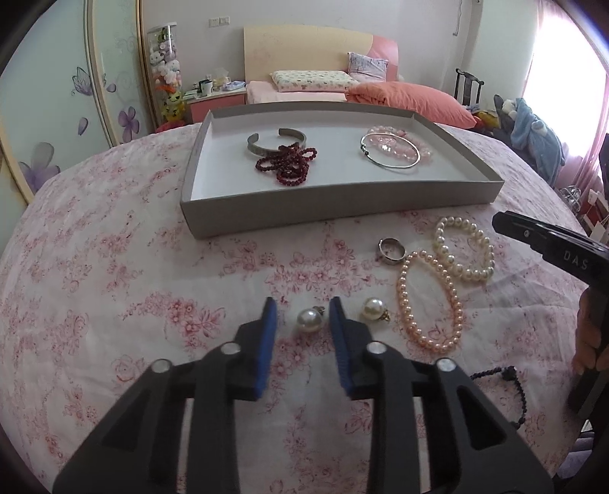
Of the spot at (217, 127) and the spot at (220, 298), the more remote from the camera is the spot at (217, 127).
The estimated depth of the spot at (200, 157) from the camera is 20.5 centimeters.
The spot at (324, 55) has a depth from the camera of 155.1 centimeters.
The photo places the spot at (157, 285) at a depth of 13.2 centimeters.
From the lens, the spot at (361, 338) is about 8.4 centimeters away.
From the viewpoint of this photo, the spot at (251, 417) is 9.0 centimeters away.
The vector from the spot at (220, 298) to the spot at (324, 55) has a length of 226.0 centimeters.
The Euclidean distance from the spot at (157, 285) to the spot at (217, 127) measures 23.0 centimeters.
